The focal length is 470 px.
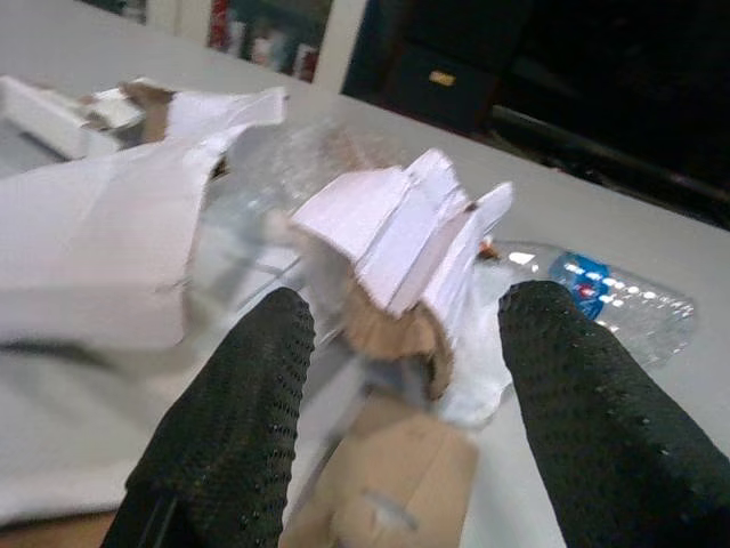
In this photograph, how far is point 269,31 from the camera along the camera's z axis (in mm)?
987

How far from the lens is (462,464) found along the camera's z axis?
188 millimetres

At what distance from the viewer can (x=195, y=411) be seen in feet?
0.210

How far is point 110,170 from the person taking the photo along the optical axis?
0.545 ft

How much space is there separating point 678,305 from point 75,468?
0.330m

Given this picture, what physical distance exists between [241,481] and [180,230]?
0.336ft

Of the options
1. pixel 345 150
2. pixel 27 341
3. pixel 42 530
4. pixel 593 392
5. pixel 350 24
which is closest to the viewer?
pixel 593 392

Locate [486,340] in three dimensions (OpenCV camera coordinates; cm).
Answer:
(5.2, 2.9, 20.6)

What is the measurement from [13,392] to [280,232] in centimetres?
11.1

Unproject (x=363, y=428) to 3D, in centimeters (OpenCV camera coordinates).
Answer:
(-0.2, 6.2, 18.6)

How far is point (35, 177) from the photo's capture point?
0.171 metres

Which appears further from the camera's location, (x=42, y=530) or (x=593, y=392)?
(x=42, y=530)

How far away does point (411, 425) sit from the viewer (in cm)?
19.6

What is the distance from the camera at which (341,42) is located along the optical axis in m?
0.941

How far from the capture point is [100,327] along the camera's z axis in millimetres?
146

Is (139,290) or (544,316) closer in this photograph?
(544,316)

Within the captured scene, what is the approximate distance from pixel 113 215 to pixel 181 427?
11.6cm

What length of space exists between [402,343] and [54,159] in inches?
9.41

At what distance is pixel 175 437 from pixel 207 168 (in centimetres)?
11.5

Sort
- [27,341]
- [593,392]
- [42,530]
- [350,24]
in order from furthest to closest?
[350,24]
[27,341]
[42,530]
[593,392]

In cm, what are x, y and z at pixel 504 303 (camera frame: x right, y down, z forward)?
(2.9, 0.6, 9.9)

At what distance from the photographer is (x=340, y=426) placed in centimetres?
18.6

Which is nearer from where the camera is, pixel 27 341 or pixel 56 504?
pixel 56 504
